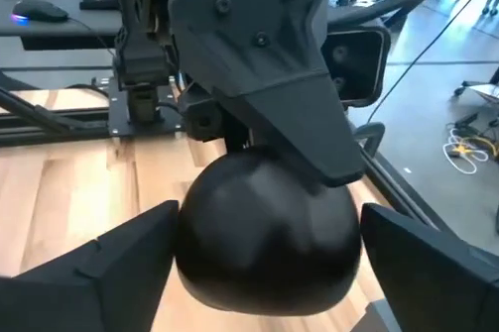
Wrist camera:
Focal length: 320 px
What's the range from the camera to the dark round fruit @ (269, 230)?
Seen from the camera, the dark round fruit @ (269, 230) lies at a depth of 9.0 centimeters.
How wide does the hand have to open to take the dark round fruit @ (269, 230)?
Measured across, the dark round fruit @ (269, 230) comes to 5.5 centimeters.
